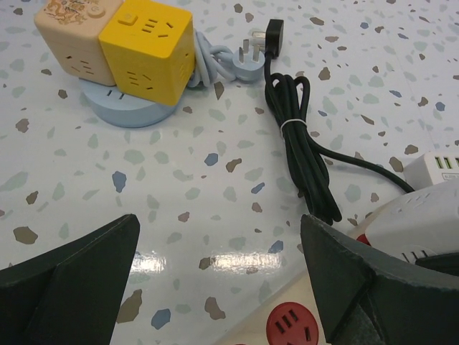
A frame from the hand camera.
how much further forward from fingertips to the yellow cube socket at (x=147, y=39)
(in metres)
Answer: 0.143 metres
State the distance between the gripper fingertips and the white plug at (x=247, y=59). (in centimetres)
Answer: 22.2 centimetres
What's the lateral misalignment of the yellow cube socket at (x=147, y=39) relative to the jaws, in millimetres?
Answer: Left 59 millimetres
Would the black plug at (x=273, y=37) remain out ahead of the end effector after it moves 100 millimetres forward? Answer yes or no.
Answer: Yes
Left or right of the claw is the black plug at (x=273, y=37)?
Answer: Right
